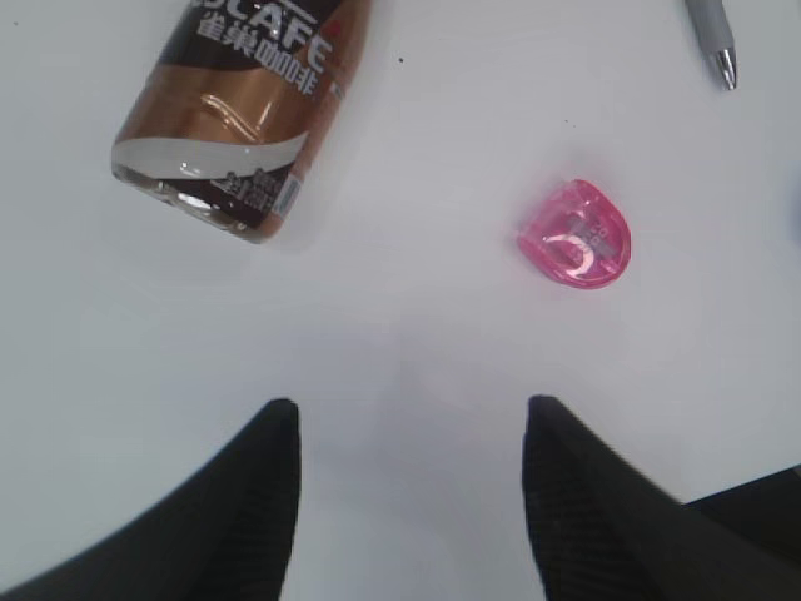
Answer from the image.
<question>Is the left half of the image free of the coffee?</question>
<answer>No.</answer>
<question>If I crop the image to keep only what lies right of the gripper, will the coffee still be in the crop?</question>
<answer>No.</answer>
